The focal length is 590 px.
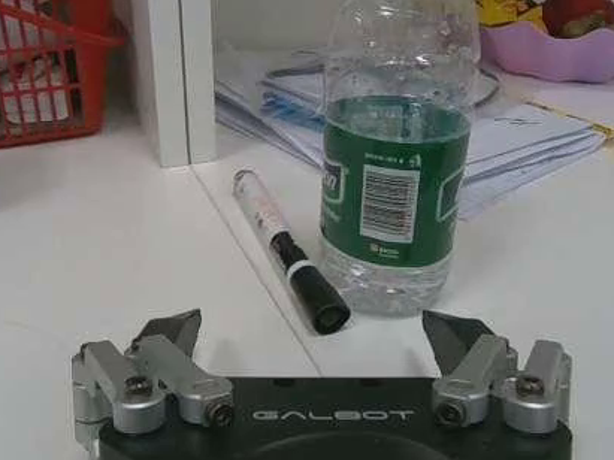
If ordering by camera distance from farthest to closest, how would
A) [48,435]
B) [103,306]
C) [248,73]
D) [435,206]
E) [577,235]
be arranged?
[248,73], [577,235], [103,306], [435,206], [48,435]

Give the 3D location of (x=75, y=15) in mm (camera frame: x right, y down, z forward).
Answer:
(-153, -141, 369)

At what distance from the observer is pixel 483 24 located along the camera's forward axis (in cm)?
58.1

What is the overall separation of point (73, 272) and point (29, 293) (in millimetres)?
23

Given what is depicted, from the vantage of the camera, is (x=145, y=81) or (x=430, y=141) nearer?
(x=430, y=141)

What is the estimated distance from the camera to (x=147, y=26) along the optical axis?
34.5cm

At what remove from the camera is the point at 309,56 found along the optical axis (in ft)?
1.76

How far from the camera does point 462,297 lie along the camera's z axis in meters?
0.27

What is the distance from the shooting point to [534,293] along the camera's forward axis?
0.28 metres

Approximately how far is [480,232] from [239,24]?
0.38 metres

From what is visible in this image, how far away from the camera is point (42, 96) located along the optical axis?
1.286 feet

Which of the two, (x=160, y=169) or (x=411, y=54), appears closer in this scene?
(x=411, y=54)

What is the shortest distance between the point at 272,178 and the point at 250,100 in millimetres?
91

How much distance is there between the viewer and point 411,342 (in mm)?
244

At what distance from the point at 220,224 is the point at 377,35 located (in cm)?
15.2

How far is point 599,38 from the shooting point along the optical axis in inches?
20.99

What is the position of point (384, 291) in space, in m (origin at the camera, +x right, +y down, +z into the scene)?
(0.032, 0.026, 0.247)

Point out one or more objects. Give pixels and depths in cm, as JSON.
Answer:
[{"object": "bottle", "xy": [396, 114], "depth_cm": 20.7}]
